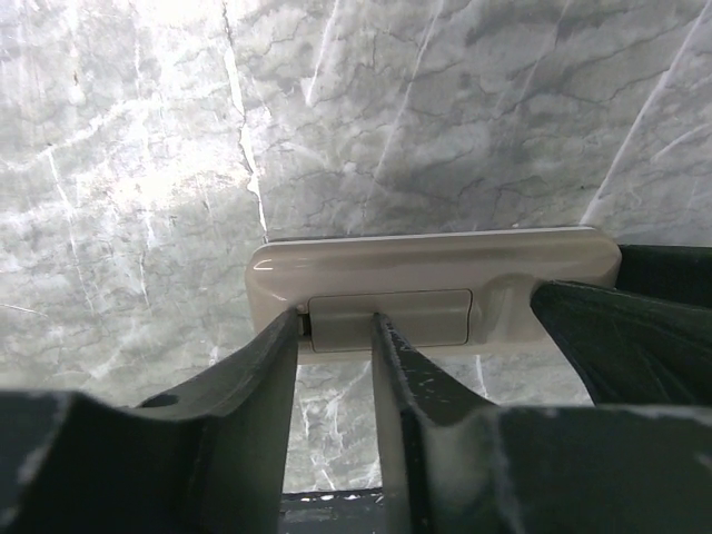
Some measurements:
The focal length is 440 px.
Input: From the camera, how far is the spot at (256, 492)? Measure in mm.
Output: About 90 mm
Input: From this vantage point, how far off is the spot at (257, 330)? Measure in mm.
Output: About 158 mm
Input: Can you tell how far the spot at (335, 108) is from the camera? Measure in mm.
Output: About 139 mm
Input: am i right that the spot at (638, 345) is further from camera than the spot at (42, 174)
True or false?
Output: False
